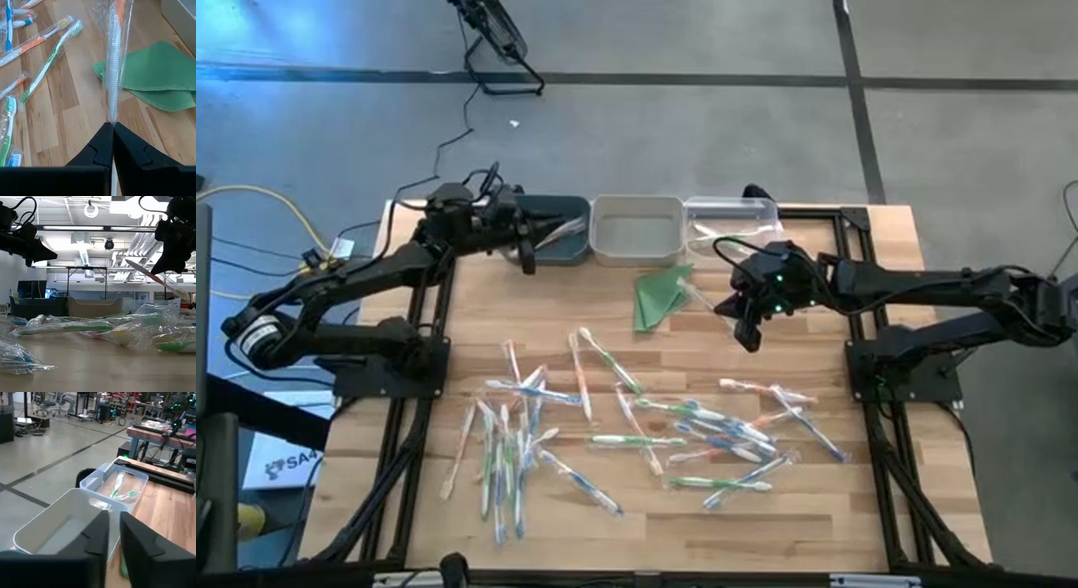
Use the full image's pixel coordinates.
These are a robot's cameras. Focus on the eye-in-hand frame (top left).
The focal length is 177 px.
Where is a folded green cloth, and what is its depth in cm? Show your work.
Position in the image: (168, 76)
Edge pixels: (159, 108), (190, 57)
Span in the image = sqrt((190 - 159)^2 + (108 - 57)^2) = 60 px
Actual span: about 8.6 cm
Depth = focal length * actual span / span in the image = 177 * 8.6 / 60 = 25.4 cm
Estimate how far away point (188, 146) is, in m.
0.218
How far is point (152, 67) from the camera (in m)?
0.263
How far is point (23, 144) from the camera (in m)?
0.260
